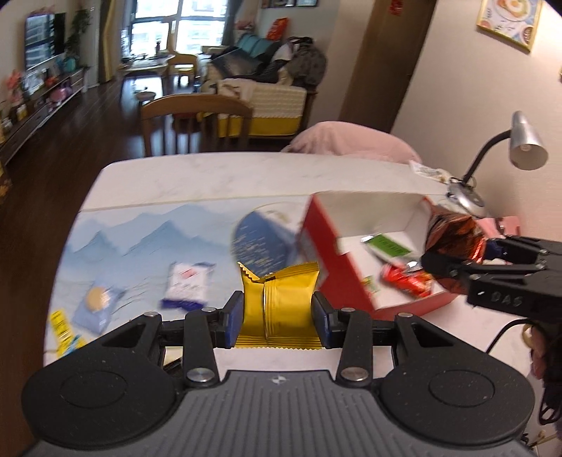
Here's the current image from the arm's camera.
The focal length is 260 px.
**Tell me the distance between the surface at (263, 257) and the surface at (481, 292). (in cm) Just the number.**
34.7

**Give me the depth of the surface at (263, 257). (in cm) Just the number.**
43.8

**State how much farther from the camera the surface at (431, 120) is than the surface at (481, 292). (in cm) Just the number.**
90.3

